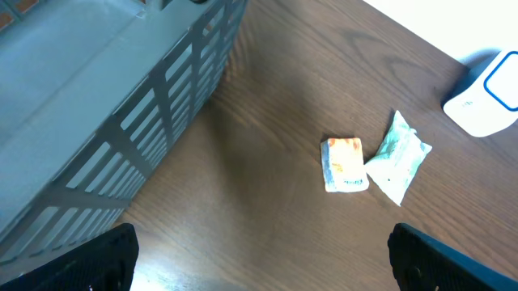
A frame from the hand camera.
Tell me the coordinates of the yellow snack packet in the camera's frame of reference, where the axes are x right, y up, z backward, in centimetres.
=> (11.7, -4.5, -36.1)
